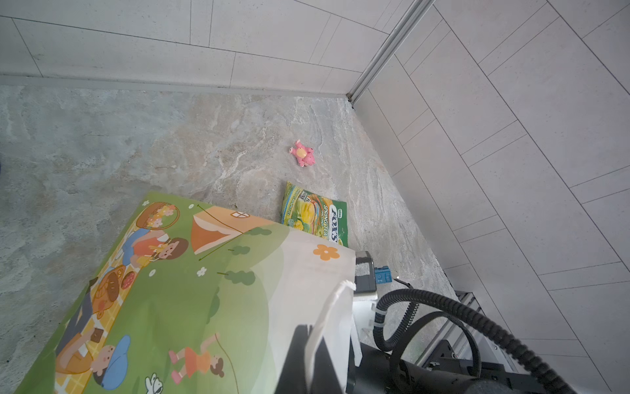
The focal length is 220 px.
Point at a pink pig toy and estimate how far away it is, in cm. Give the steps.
Location: (303, 153)
Edges: (295, 143), (312, 165)
Apparent span = sqrt((312 - 295)^2 + (165 - 143)^2) = 28 px
Real span: about 6.8 cm
Depth = focal length * real span / apparent span = 220 * 6.8 / 28 = 53.4 cm
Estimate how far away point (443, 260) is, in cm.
70.4
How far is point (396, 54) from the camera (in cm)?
68.2
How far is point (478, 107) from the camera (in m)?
0.558
